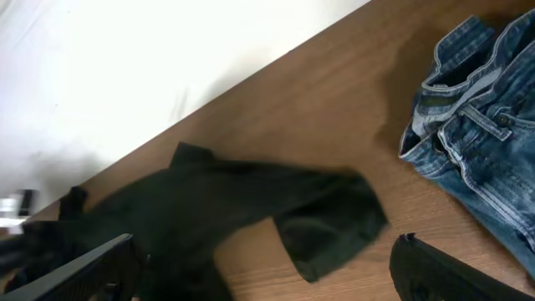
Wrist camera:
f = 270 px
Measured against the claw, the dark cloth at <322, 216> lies right.
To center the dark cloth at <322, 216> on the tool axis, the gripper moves 8.8 centimeters right and 20.2 centimeters down.
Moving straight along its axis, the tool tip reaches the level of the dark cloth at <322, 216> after 27.4 centimeters.
